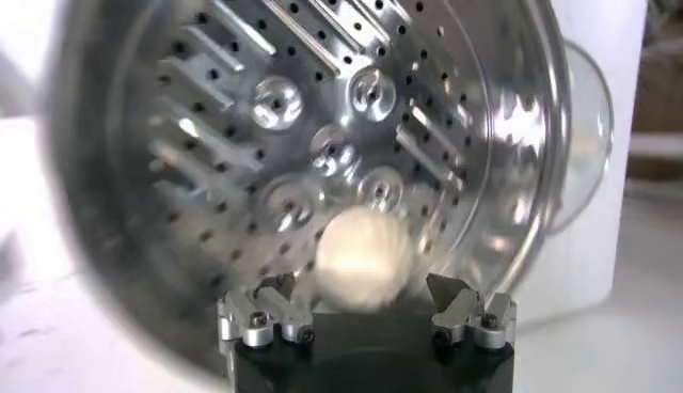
The depth of the spot at <591, 153> is 0.55 m.
The direct distance between the spot at <18, 349> and the spot at <616, 347> works out to 0.77 m.
The estimated depth of the spot at <592, 95> from the camera is 0.52 m.
The image puts the spot at <606, 356> at a depth of 0.52 m.
